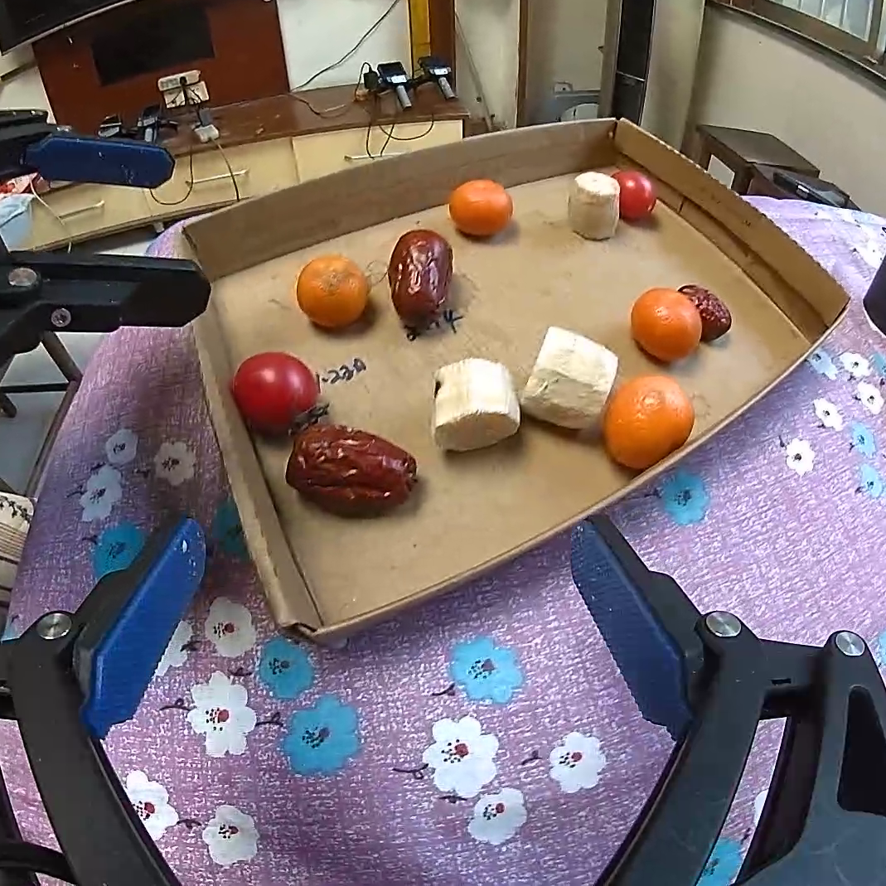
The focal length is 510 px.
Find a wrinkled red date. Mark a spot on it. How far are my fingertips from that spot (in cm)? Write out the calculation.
Where the fingertips would meet: pixel (389, 520), depth ≈ 12.9 cm
Wrinkled red date: pixel (351, 472), depth ≈ 16.5 cm
Forward = object depth - fingertip depth = 16.5 - 12.9 = 3.6 cm
Right of the fingertips ≈ -1.2 cm
Down from the fingertips ≈ -0.6 cm
Straight-line distance = √(forward² + right² + down²) = √(3.6² + (-1.2)² + (-0.6)²) = 3.8 cm
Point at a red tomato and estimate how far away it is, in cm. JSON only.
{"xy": [277, 386], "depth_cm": 18.2}
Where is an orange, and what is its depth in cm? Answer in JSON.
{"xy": [650, 412], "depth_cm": 16.1}
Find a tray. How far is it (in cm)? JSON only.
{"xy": [331, 577], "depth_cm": 16.4}
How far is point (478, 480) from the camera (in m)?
0.182
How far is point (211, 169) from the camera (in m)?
1.593
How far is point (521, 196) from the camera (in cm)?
29.6
